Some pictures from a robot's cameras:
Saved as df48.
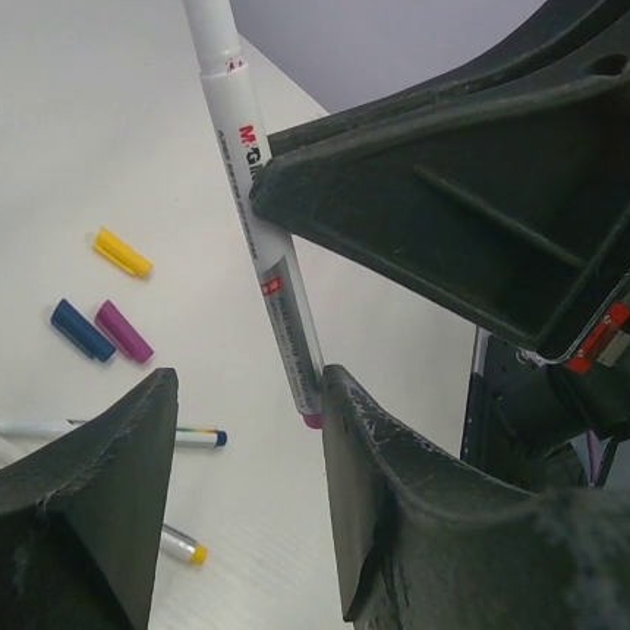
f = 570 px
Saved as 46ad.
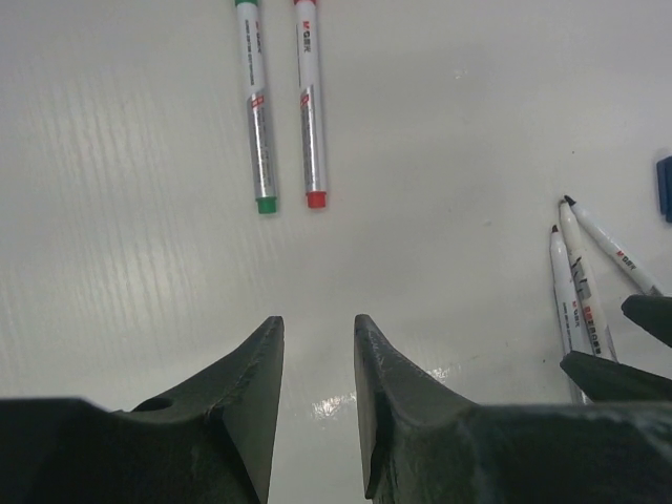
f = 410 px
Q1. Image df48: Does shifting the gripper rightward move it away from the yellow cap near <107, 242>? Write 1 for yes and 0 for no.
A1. 1

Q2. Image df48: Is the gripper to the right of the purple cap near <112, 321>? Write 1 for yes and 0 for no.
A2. 1

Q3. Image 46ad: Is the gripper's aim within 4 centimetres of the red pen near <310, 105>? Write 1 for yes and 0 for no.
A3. 1

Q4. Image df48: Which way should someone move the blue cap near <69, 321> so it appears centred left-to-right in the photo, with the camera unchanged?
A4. right

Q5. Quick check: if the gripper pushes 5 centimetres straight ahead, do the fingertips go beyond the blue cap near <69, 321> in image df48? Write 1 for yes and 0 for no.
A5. 0

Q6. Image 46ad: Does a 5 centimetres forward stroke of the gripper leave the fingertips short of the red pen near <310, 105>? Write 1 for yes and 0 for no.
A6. 1

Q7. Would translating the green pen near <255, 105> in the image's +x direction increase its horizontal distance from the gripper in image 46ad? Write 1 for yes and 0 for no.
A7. 0

